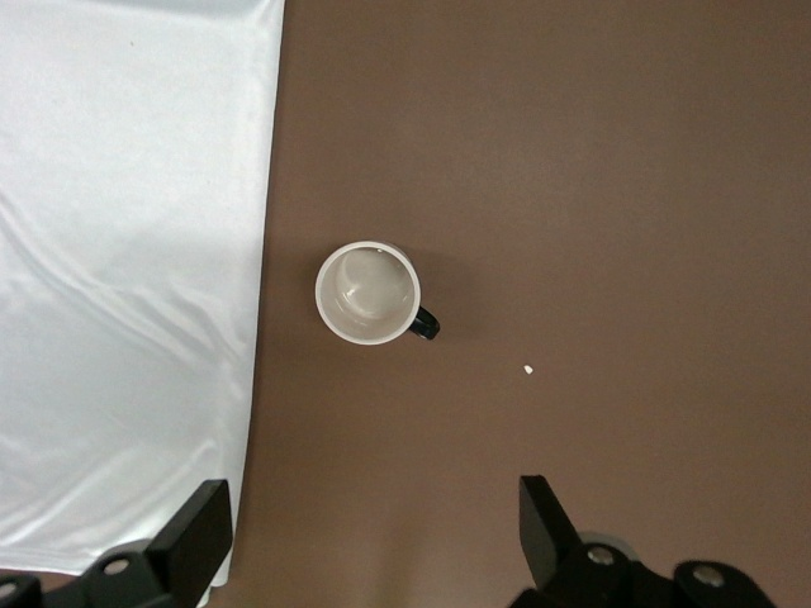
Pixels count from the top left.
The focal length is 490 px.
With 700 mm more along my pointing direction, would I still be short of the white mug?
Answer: nope
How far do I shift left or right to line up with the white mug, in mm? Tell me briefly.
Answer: It comes to 29 mm left.
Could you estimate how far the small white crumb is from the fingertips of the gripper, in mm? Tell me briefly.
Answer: 402 mm away.
